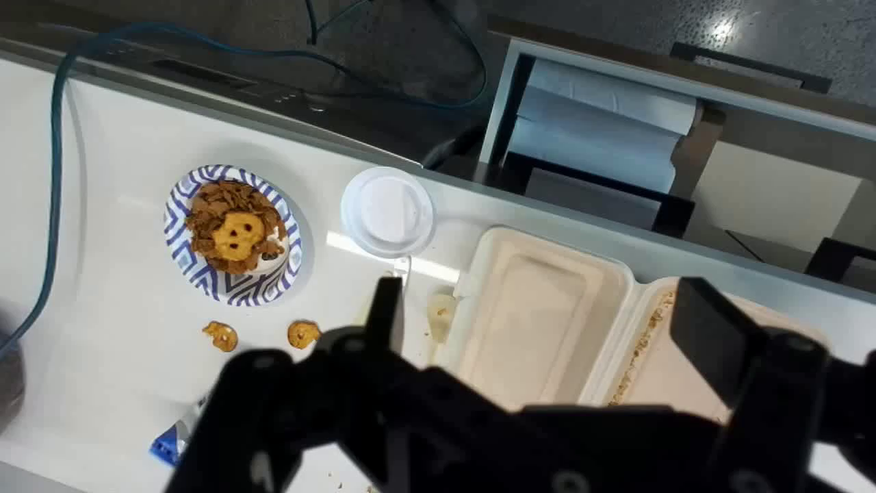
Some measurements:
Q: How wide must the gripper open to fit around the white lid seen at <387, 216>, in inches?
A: around 3.6 inches
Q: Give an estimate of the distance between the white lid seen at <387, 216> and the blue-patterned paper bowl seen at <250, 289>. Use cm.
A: around 17.1 centimetres
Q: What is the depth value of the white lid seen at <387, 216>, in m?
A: around 0.504 metres
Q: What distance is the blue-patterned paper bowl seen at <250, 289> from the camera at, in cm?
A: around 53.6 centimetres
